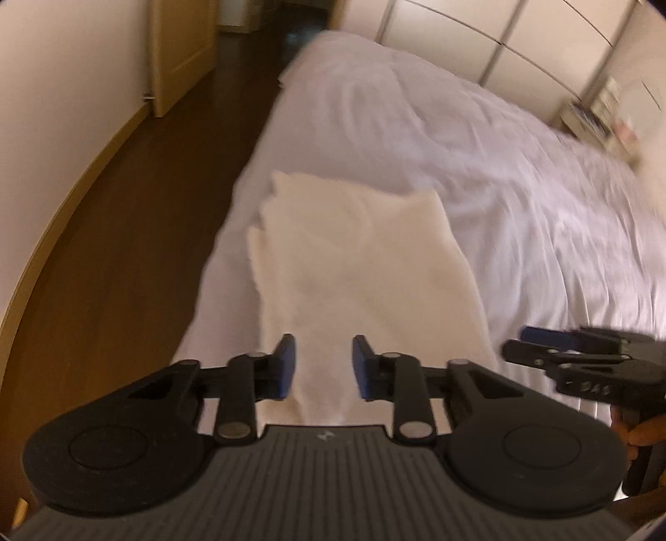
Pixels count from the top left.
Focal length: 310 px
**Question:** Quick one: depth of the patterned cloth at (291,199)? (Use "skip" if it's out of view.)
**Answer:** skip

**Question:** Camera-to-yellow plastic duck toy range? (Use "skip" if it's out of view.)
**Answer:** skip

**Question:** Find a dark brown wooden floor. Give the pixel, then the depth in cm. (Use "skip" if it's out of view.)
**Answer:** (137,233), 101.0 centimetres

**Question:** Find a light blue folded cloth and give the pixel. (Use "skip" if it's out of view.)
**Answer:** skip

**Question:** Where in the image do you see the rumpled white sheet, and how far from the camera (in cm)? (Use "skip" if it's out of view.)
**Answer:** (479,175), 51.9 centimetres

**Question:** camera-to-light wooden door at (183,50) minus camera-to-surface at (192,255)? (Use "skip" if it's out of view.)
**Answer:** Approx. 30.1 centimetres.

